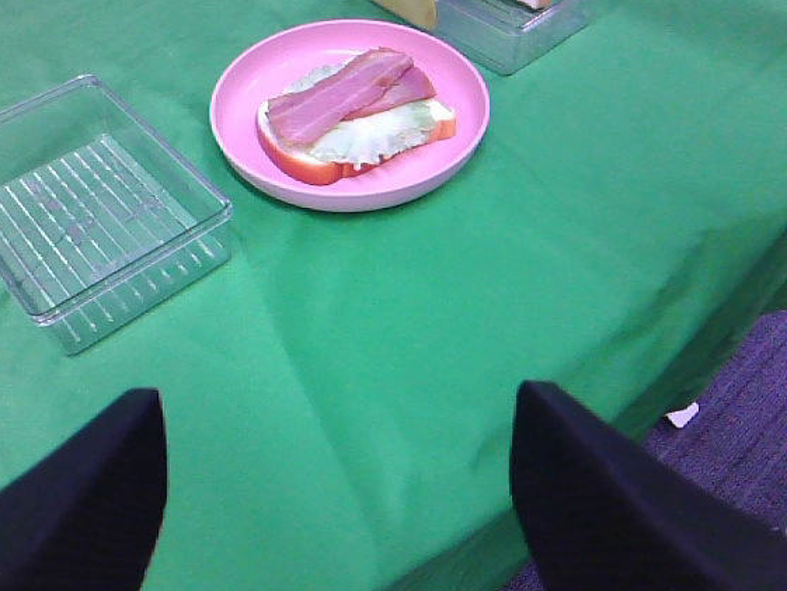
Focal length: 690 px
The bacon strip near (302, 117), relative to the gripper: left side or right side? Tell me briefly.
left
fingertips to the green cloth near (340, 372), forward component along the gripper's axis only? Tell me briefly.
25.3 centimeters forward.
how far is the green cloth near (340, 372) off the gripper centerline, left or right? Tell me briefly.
Something like 0.6 centimeters to the right.
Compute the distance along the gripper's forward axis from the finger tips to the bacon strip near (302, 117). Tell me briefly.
Approx. 41.3 centimeters.
